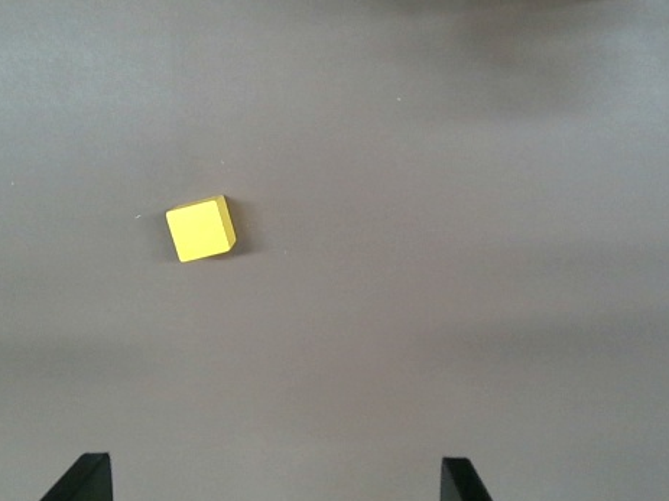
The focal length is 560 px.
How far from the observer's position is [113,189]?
556mm

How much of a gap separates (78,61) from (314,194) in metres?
0.26

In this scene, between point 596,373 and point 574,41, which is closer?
point 574,41

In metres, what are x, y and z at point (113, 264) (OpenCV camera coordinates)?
(-0.230, 0.015, 0.573)

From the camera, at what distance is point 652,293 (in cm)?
58.2

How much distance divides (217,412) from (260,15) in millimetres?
411

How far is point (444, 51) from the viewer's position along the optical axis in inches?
20.94

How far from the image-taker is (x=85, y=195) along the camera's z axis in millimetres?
557

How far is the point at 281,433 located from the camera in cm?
61.4

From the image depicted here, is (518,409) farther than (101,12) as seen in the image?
Yes

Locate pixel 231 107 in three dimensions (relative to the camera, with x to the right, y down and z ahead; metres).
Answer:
(-0.099, -0.138, 0.541)

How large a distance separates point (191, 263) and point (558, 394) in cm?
41.6

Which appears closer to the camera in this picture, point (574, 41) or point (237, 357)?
point (574, 41)

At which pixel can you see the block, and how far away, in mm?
[203, 230], 513 mm

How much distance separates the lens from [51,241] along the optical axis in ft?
1.86

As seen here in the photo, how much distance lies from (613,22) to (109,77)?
477 mm

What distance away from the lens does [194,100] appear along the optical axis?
0.54 meters

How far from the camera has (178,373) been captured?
598mm
